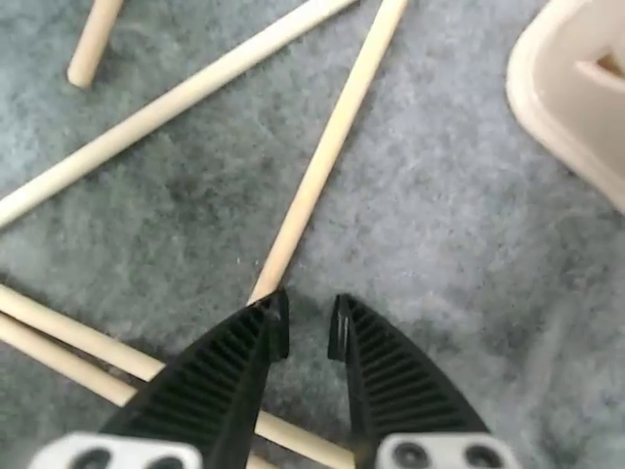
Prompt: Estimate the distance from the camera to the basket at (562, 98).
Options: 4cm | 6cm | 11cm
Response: 11cm

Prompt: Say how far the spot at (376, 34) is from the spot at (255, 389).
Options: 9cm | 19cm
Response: 9cm

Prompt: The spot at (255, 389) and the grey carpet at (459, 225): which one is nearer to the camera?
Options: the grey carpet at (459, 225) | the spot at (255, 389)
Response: the spot at (255, 389)

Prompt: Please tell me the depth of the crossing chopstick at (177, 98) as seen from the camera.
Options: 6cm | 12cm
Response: 12cm

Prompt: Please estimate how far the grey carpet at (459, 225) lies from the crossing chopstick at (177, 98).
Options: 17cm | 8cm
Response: 8cm

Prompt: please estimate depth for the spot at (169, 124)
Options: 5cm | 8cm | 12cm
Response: 12cm

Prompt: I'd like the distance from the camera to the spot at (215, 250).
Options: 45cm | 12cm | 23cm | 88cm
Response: 12cm

